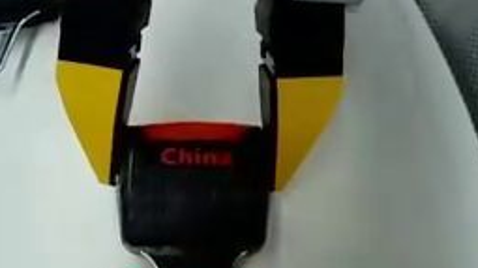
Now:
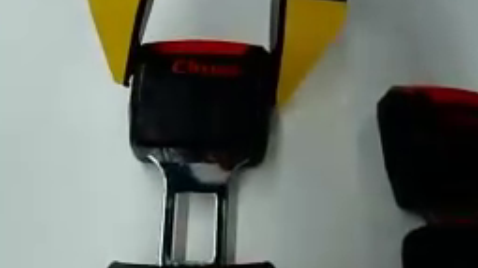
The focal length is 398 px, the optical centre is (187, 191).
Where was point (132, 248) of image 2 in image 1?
out of view
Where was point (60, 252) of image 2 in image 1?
out of view
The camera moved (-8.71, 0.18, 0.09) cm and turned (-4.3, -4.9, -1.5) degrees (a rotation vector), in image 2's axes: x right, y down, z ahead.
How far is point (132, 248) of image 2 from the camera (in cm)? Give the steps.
Match in image 1: out of view, so can't triangulate
Depth by eye ≈ 14.5 cm
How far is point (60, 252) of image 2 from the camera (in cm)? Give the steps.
Match in image 1: out of view, so can't triangulate
Depth by eye ≈ 14.7 cm
